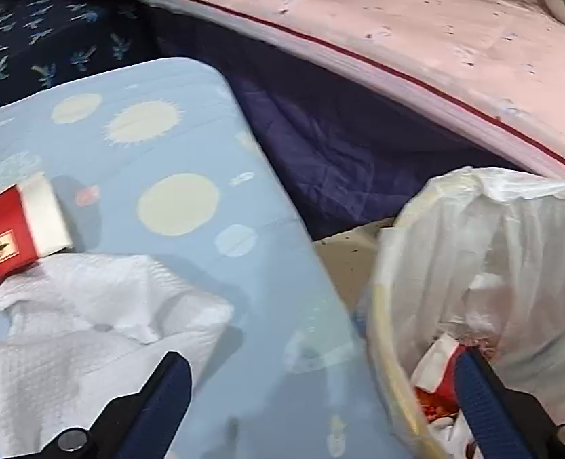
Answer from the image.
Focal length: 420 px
The scene depth at the crumpled white paper towel at <81, 336> is 18 cm.
Weighing point <511, 309> against the red paper cup at <3, 245> for camera distance, the nearer is the red paper cup at <3, 245>.
Seen from the camera, point <8, 149> lies at a depth of 31 cm.
